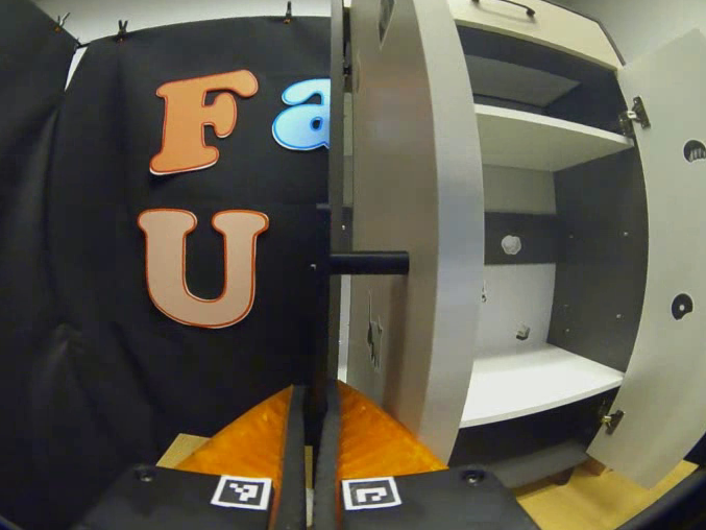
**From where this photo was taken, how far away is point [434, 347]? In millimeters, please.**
88 millimeters

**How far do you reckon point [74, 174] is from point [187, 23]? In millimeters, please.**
622 millimeters

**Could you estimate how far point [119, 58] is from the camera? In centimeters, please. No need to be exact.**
62 centimeters

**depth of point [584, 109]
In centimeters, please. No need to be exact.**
49 centimeters

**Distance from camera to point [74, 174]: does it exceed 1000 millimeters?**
nope

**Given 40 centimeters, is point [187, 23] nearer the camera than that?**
nope

